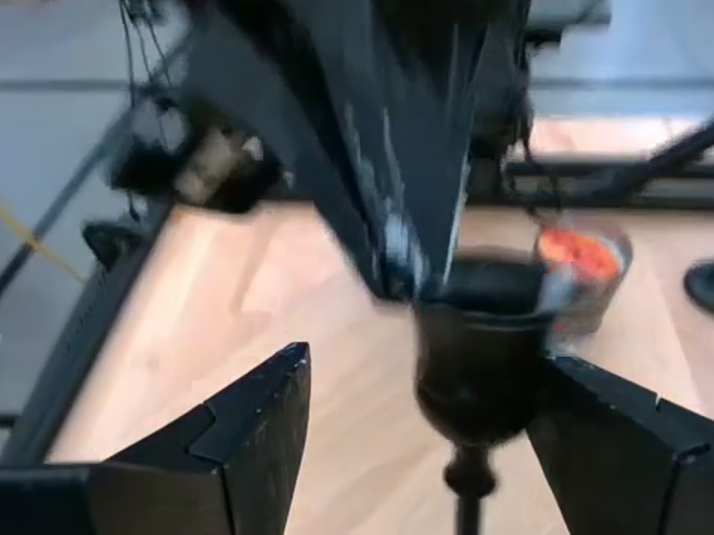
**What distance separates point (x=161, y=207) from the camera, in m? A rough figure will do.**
0.57

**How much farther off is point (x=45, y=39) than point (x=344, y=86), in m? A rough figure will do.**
2.84

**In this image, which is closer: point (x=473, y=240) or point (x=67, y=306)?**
point (x=473, y=240)

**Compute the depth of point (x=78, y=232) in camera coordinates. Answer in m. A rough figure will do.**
1.82

